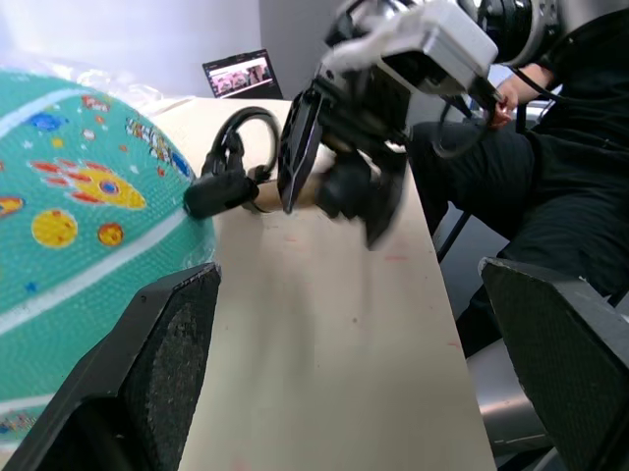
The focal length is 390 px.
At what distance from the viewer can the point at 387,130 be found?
240mm

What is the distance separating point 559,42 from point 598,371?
346 mm

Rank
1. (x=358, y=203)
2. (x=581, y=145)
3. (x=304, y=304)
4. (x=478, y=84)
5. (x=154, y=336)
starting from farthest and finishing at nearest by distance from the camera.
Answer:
(x=581, y=145), (x=304, y=304), (x=358, y=203), (x=478, y=84), (x=154, y=336)

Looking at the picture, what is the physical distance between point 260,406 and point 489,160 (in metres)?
0.855

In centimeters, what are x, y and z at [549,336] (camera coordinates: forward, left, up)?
(7.5, -4.6, -2.0)

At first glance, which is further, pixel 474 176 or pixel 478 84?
pixel 474 176

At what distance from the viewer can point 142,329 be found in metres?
0.065

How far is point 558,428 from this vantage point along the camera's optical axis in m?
0.073

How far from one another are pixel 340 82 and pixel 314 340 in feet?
0.516

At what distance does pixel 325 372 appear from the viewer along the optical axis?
229 mm

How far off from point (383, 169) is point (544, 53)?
0.665ft

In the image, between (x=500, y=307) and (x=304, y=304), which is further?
(x=304, y=304)

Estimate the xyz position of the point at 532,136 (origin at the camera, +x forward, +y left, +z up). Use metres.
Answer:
(0.904, -0.510, 0.230)

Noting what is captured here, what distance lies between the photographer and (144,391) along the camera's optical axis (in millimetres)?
61

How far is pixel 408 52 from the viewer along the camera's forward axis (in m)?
0.182

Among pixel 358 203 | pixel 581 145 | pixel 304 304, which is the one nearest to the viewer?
pixel 358 203

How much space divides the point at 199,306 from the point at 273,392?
14.8 centimetres

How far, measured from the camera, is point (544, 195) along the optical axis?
0.892m

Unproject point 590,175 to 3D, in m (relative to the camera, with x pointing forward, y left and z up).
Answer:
(0.848, -0.608, 0.132)

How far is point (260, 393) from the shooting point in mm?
215

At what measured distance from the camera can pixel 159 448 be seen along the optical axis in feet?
0.213

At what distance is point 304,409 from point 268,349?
1.81 inches

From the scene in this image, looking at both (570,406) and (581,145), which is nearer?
(570,406)
